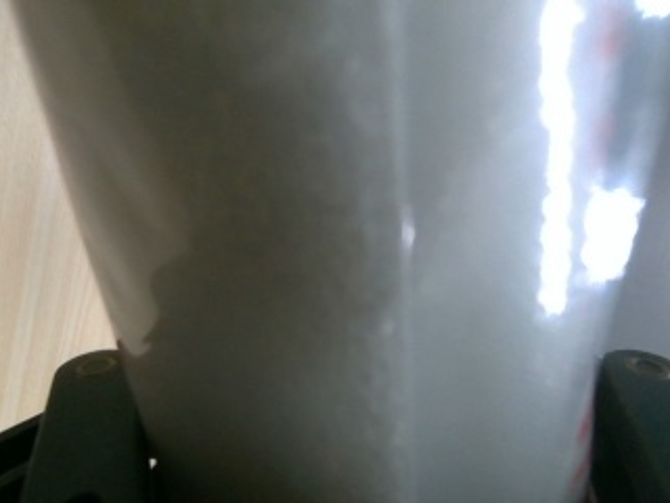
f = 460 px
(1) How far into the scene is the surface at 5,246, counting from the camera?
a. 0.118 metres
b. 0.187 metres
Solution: b
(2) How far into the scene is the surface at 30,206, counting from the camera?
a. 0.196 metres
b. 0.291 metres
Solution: a
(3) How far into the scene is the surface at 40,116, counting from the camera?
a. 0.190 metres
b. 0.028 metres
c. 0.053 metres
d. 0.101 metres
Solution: a
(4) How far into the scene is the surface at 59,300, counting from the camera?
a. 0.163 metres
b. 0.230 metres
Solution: b
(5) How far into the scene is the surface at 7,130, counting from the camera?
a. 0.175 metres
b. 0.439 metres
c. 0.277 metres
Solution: a
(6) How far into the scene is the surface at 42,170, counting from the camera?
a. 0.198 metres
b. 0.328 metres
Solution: a
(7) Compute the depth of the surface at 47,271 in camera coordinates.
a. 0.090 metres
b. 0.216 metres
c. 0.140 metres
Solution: b
